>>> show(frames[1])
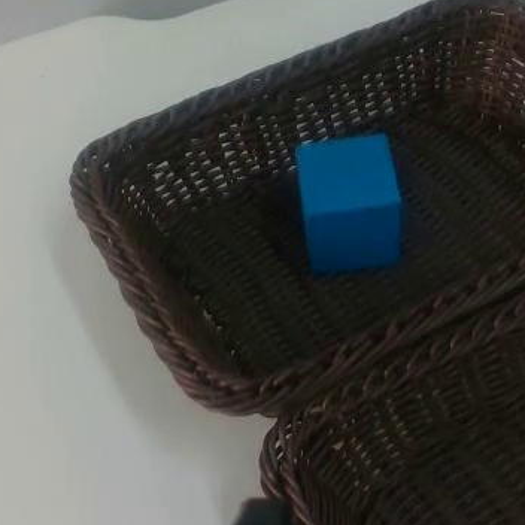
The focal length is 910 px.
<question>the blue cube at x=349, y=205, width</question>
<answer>2.0 inches</answer>
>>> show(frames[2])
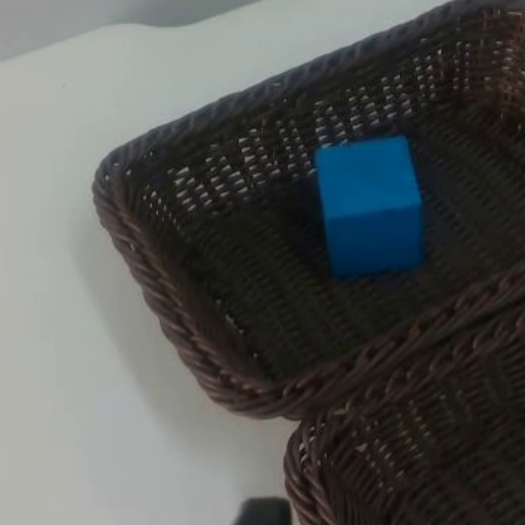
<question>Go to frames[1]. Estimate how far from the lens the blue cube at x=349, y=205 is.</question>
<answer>18.1 inches</answer>
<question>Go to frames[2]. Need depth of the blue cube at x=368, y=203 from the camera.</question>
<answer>18.2 inches</answer>
